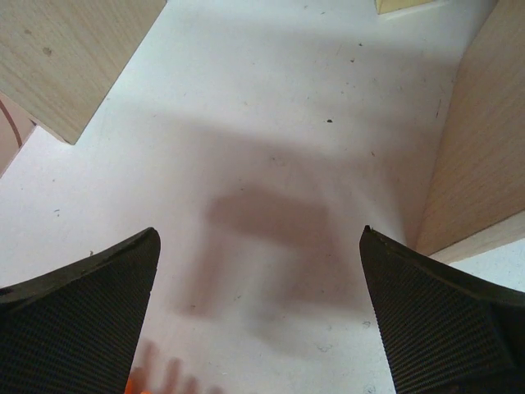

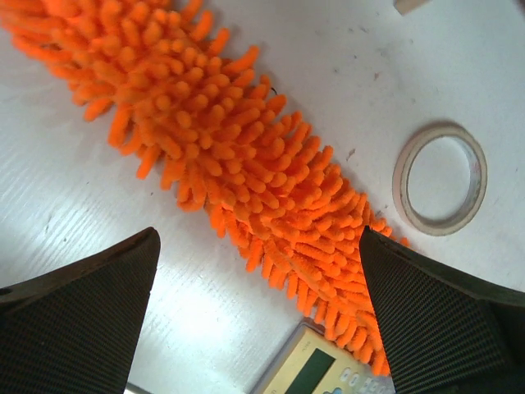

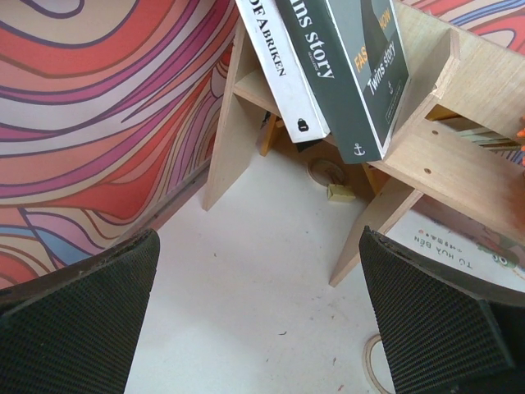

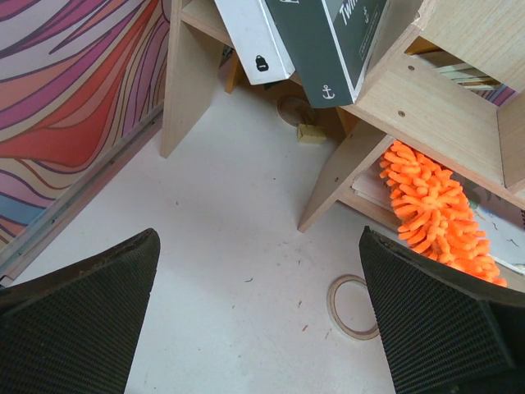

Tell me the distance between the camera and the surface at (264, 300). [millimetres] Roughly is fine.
449 mm
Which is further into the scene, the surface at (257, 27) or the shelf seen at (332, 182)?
the shelf seen at (332, 182)
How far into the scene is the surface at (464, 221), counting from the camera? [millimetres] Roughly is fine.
321 mm
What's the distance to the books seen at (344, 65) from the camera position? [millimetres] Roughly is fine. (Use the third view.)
263 mm
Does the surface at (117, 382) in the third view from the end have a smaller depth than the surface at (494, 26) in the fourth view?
yes
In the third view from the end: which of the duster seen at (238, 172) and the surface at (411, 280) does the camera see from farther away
the duster seen at (238, 172)
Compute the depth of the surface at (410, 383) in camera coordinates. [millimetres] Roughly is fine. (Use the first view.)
100 mm
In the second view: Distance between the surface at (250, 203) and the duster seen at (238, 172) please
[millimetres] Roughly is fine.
19 mm
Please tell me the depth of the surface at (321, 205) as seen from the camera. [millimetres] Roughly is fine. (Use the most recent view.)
456 mm
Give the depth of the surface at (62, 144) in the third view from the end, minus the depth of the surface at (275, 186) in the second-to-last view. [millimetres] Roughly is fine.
-444 mm
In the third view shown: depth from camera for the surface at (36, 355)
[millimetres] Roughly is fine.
69 mm
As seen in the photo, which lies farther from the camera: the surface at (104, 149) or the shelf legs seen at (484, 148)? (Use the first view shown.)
the surface at (104, 149)
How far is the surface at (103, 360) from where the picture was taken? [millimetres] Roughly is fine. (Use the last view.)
97 mm
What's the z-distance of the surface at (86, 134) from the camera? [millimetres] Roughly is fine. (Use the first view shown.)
234 mm
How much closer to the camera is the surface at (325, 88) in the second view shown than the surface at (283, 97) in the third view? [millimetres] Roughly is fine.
65 mm
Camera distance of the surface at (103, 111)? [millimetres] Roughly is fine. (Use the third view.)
369 mm
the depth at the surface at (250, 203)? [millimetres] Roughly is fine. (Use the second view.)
187 mm
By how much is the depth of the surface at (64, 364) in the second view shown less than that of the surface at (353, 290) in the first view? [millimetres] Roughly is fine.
98 mm
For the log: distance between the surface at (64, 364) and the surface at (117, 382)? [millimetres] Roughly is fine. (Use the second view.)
35 mm
